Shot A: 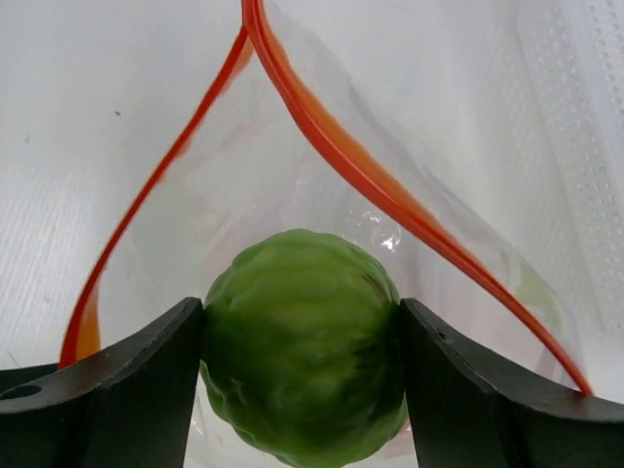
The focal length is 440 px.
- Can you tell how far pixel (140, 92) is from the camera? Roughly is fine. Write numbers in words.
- three hundred twenty-six millimetres
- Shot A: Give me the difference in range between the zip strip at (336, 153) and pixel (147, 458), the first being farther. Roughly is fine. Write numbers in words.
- two hundred forty-six millimetres
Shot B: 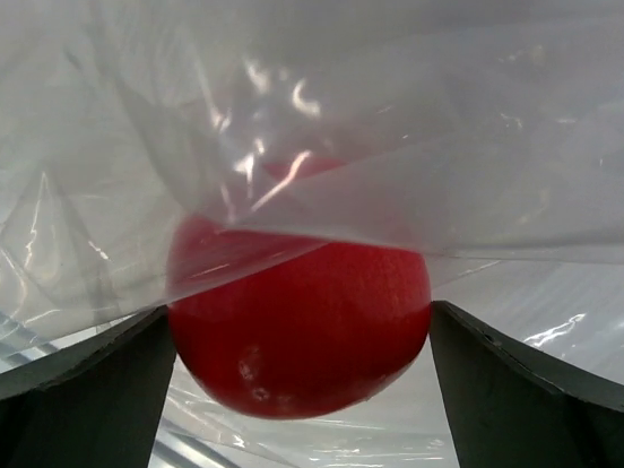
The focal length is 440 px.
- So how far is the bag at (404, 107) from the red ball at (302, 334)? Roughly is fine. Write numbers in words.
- ninety millimetres
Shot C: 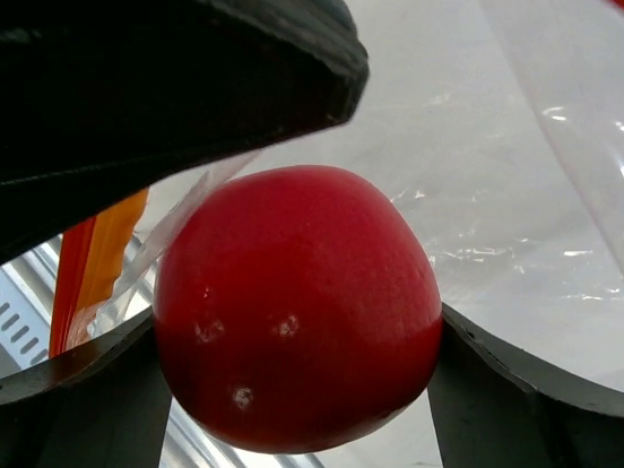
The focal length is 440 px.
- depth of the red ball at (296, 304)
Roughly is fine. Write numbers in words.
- ninety-five millimetres
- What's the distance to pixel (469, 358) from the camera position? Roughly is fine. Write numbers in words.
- one hundred three millimetres
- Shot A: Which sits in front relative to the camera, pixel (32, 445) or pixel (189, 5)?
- pixel (32, 445)
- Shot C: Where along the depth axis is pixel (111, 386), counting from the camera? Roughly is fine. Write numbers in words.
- ninety-one millimetres
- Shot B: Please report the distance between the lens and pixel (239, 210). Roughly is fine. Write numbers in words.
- one hundred seventy-five millimetres
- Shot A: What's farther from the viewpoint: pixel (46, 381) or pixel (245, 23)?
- pixel (245, 23)
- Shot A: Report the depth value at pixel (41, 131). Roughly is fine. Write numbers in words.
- three hundred nineteen millimetres
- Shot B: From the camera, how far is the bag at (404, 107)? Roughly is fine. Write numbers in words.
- one hundred fifty-eight millimetres
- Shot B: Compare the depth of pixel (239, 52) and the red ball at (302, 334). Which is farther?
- pixel (239, 52)
